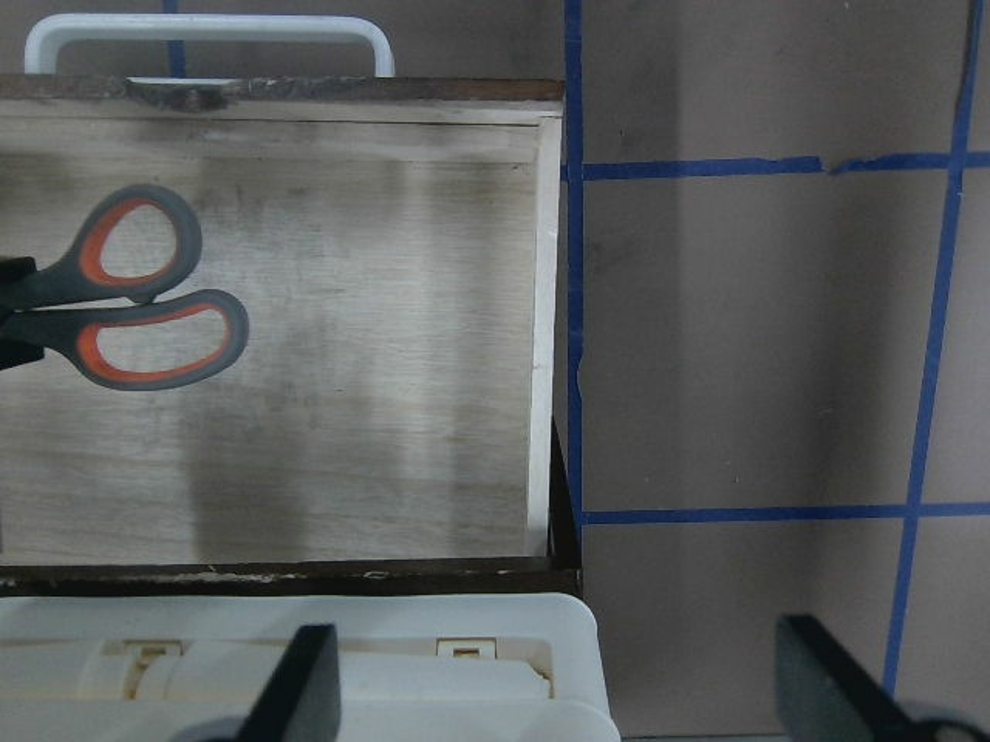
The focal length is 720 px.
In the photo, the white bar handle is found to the left of the gripper.
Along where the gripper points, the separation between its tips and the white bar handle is 17.8 centimeters.
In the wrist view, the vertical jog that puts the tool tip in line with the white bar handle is 19.4 centimeters up.
